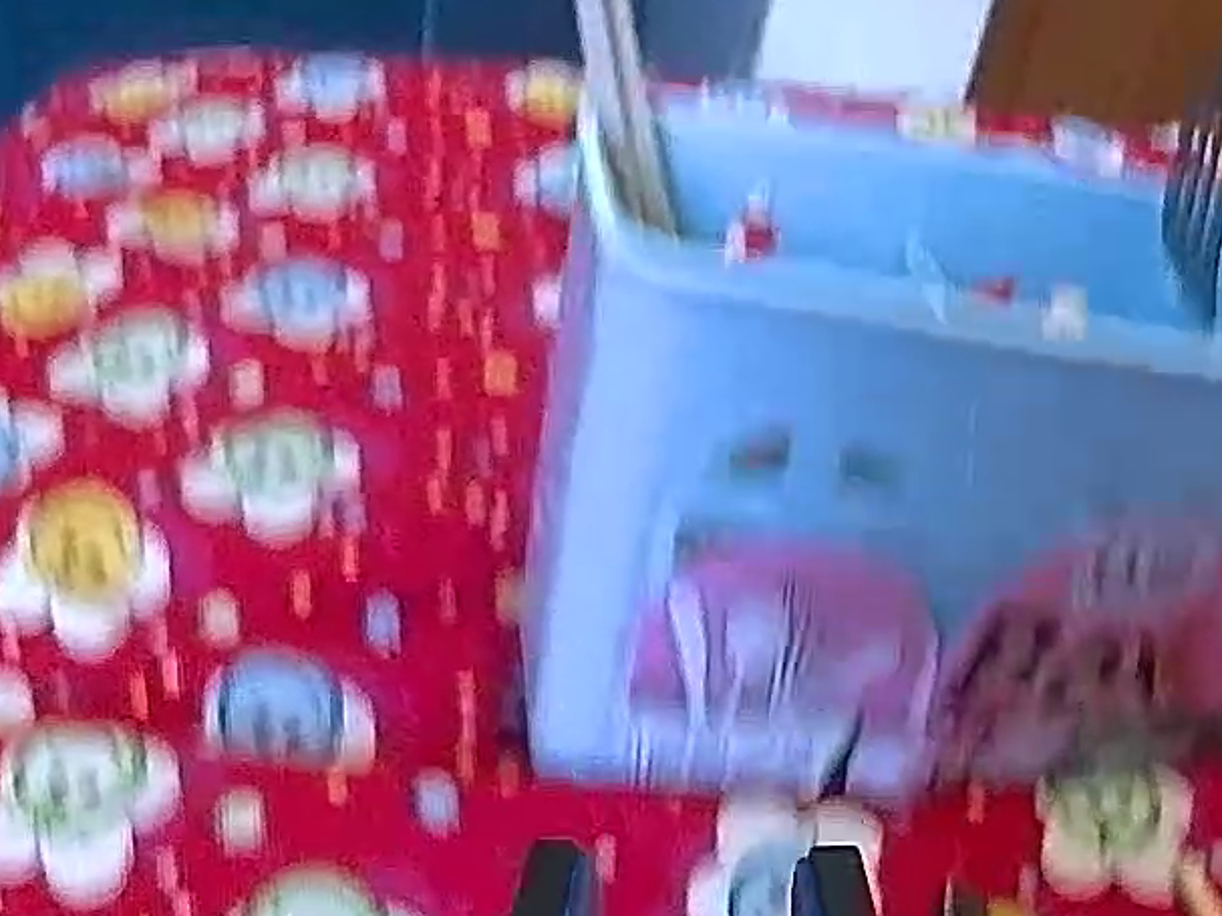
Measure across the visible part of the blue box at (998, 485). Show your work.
Physical span ≈ 12.2 cm
Edge pixels: (970, 775), (1031, 152)
Apparent span = √((1031 − 970)² + (775 − 152)²) = 626 px
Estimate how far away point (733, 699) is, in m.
0.22
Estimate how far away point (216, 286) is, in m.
0.32
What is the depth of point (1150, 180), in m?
0.23
